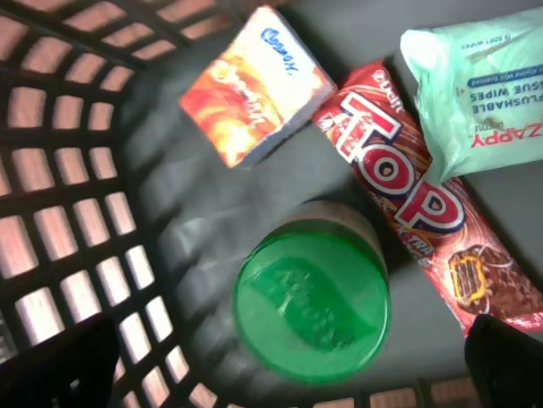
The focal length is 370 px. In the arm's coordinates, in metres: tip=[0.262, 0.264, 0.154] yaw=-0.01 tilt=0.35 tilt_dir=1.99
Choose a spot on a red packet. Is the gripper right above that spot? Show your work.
Red packet: pixel (438, 222)
Where the gripper would land: (306, 272)
Offset right in the picture ≈ 0.064 m
Offset up in the picture ≈ 0.011 m
Picture right, in the arm's axes = (cos(yaw), sin(yaw)) = (cos(-0.01), sin(-0.01)) = (1.000, -0.010)
Picture up, in the arm's axes = (-sin(yaw), cos(yaw)) = (0.010, 1.000)
Move = offset right × picture right + offset up × picture up = 0.064 × (1.000, -0.010) + 0.011 × (0.010, 1.000) = (0.064, 0.010) m
Goal = tip + move = (0.262, 0.264) + (0.064, 0.010) = (0.326, 0.274) m
Length of the move = √(0.064² + 0.010²) = 0.065 m
Lined up (within 0.02 m)? 0.065 ≥ 0.02, so no
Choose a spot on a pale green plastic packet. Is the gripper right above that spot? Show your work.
Pale green plastic packet: pixel (531, 77)
Where the gripper would land: (306, 272)
Offset right in the picture ≈ 0.099 m
Offset up in the picture ≈ 0.083 m
Picture right, in the arm's axes = (cos(yaw), sin(yaw)) = (cos(-0.01), sin(-0.01)) = (1.000, -0.010)
Picture up, in the arm's axes = (-sin(yaw), cos(yaw)) = (0.010, 1.000)
Move = offset right × picture right + offset up × picture up = 0.099 × (1.000, -0.010) + 0.083 × (0.010, 1.000) = (0.100, 0.082) m
Goal = tip + move = (0.262, 0.264) + (0.100, 0.082) = (0.362, 0.346) m
Length of the move = √(0.100² + 0.082²) = 0.129 m
Lined up (within 0.02 m)? 0.129 ≥ 0.02, so no
